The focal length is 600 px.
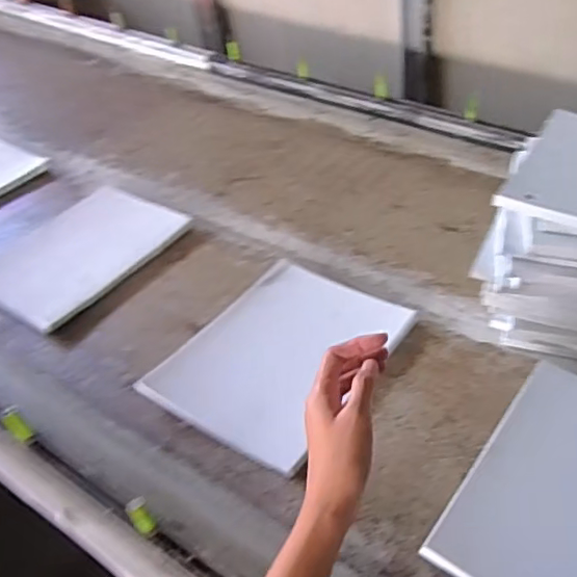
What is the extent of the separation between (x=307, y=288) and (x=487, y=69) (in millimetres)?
935

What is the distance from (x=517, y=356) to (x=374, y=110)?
641 millimetres

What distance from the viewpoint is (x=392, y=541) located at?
1.787 feet

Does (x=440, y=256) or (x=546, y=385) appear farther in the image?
(x=440, y=256)

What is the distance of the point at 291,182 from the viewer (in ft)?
3.43

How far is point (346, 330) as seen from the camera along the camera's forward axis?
0.75 m

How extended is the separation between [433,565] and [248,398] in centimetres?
28.8

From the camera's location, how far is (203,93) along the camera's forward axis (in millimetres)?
1381

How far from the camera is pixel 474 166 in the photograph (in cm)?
103.2

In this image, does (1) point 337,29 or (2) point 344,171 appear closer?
(2) point 344,171

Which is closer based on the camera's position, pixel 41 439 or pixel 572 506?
pixel 572 506

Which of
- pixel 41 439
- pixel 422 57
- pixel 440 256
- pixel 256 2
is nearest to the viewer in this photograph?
pixel 41 439

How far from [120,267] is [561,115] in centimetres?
61.7

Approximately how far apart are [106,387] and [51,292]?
20.4cm

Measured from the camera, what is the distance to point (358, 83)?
1616mm

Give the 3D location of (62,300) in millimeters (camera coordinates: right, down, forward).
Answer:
(-301, 21, 864)

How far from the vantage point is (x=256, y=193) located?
102.8cm

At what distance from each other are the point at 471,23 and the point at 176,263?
3.106ft

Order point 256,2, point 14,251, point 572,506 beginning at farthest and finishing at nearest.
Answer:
1. point 256,2
2. point 14,251
3. point 572,506

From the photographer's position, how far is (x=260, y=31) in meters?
1.75

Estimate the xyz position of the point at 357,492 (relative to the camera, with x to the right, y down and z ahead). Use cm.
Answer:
(4.4, 13.1, 37.2)

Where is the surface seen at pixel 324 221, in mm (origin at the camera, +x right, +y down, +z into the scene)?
(59, -100, 951)

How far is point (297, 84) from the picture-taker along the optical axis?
1.30 meters
